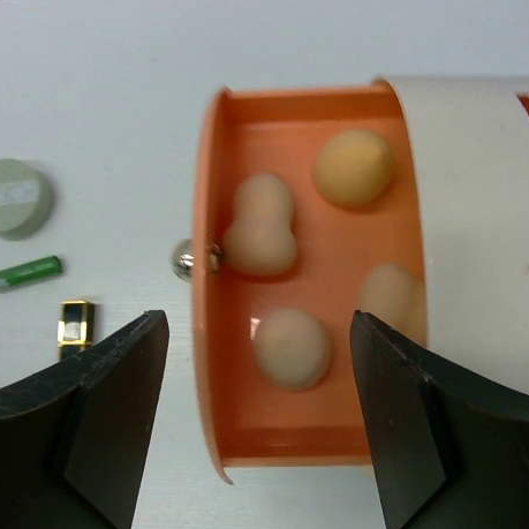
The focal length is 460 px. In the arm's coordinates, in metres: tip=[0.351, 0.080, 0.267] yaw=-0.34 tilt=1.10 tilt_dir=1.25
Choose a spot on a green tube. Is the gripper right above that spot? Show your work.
Green tube: pixel (0, 280)
Spot straight below the gripper: (266, 335)
Gap right in the picture ≈ -0.254 m
Gap up in the picture ≈ 0.063 m
Picture right, in the arm's axes = (cos(yaw), sin(yaw)) = (cos(-0.34), sin(-0.34)) = (0.943, -0.333)
Picture up, in the arm's axes = (-sin(yaw), cos(yaw)) = (0.333, 0.943)
Move = gap right × picture right + gap up × picture up = -0.254 × (0.943, -0.333) + 0.063 × (0.333, 0.943) = (-0.219, 0.144) m
Goal = tip + move = (0.351, 0.080) + (-0.219, 0.144) = (0.132, 0.224) m
Distance to move = √((-0.219)² + 0.144²) = 0.262 m
Lined up (within 0.02 m)? 0.262 ≥ 0.02, so no
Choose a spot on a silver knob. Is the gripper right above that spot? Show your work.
Silver knob: pixel (182, 259)
Spot straight below the gripper: (266, 335)
Gap right in the picture ≈ -0.039 m
Gap up in the picture ≈ 0.035 m
Picture right, in the arm's axes = (cos(yaw), sin(yaw)) = (cos(-0.34), sin(-0.34)) = (0.943, -0.333)
Picture up, in the arm's axes = (-sin(yaw), cos(yaw)) = (0.333, 0.943)
Move = gap right × picture right + gap up × picture up = -0.039 × (0.943, -0.333) + 0.035 × (0.333, 0.943) = (-0.025, 0.046) m
Goal = tip + move = (0.351, 0.080) + (-0.025, 0.046) = (0.326, 0.126) m
Distance to move = √((-0.025)² + 0.046²) = 0.052 m
Lined up (within 0.02 m)? 0.052 ≥ 0.02, so no
